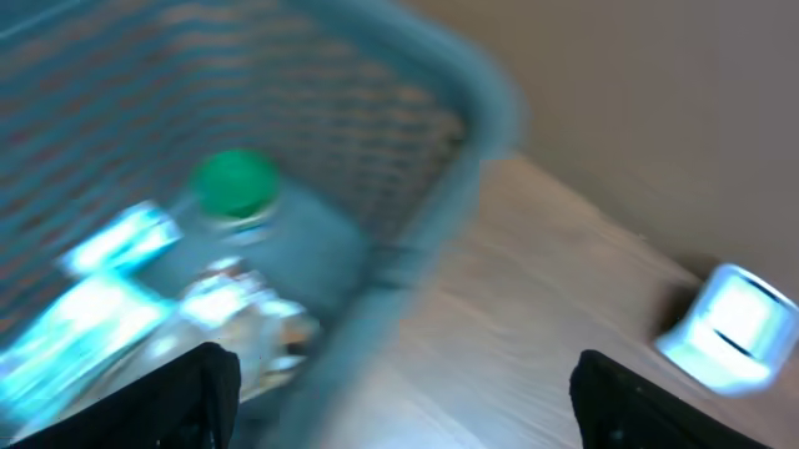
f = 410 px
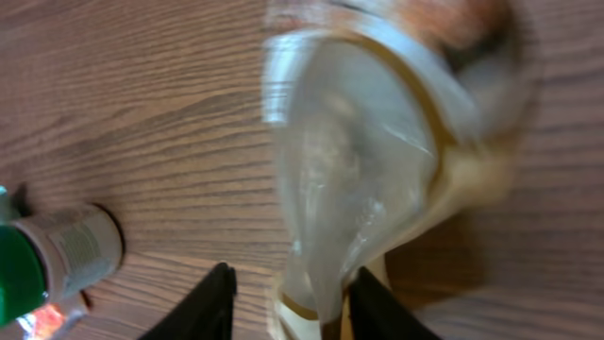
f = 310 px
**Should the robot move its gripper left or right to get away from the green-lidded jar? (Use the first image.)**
Right.

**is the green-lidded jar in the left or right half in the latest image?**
Left.

